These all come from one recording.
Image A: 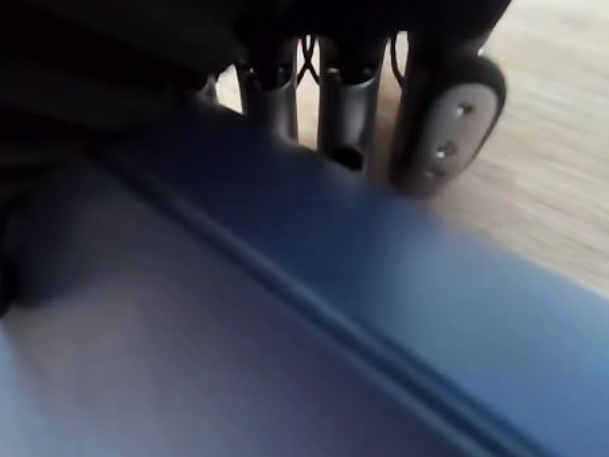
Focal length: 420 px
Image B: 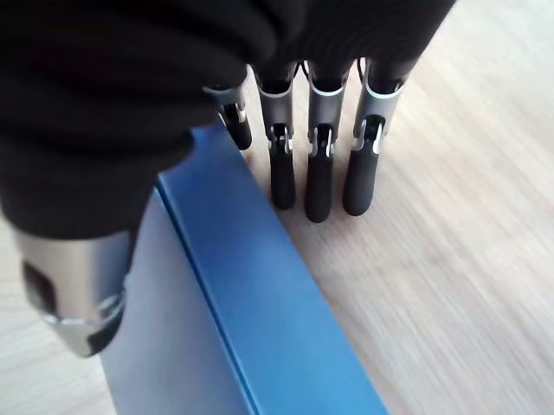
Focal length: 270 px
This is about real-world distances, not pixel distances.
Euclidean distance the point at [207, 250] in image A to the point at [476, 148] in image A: 7.2 centimeters
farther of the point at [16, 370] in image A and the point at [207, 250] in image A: the point at [16, 370] in image A
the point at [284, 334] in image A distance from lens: 6.0 centimeters
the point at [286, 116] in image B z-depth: 15.3 centimeters
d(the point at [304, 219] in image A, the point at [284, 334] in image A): 2.0 centimeters
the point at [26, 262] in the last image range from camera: 7.0 centimeters
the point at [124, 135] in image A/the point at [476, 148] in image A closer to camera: the point at [124, 135] in image A
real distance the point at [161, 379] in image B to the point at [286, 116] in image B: 15.5 centimeters
